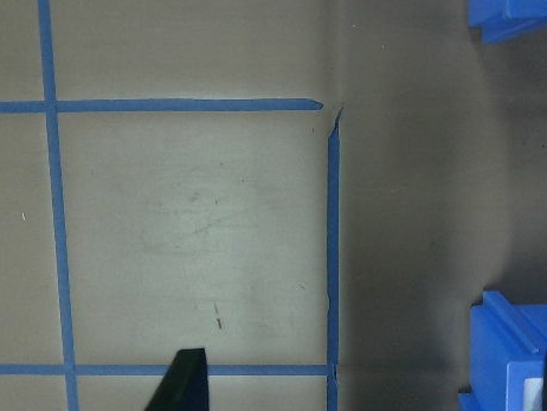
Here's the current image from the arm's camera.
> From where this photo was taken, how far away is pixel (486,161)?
448 millimeters or so.
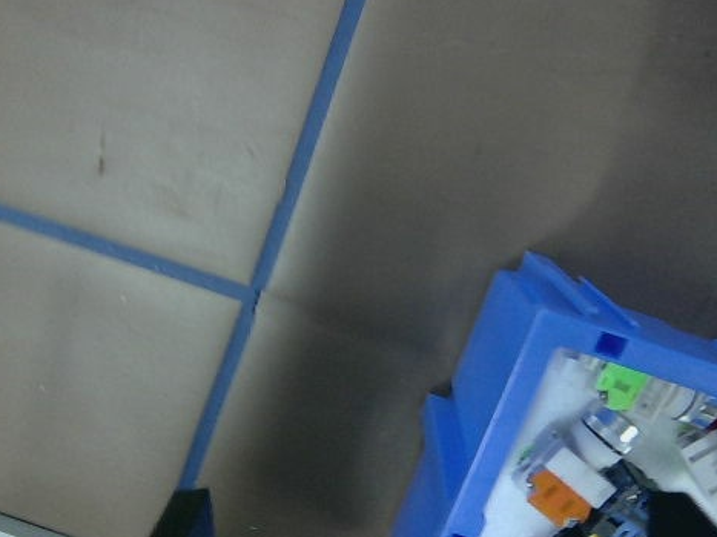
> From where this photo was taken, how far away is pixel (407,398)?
398 millimeters or so.
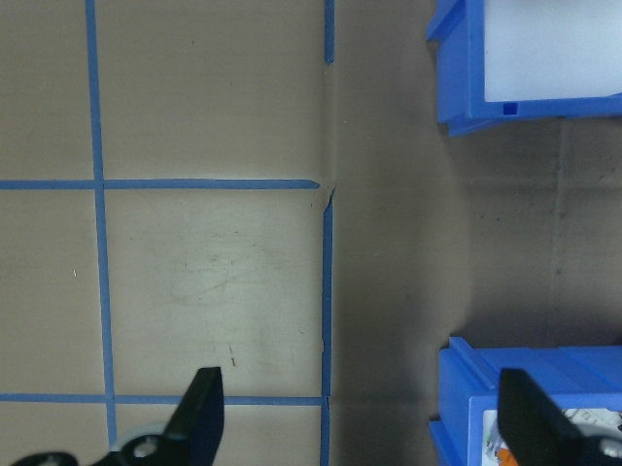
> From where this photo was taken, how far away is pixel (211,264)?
477 millimeters or so.
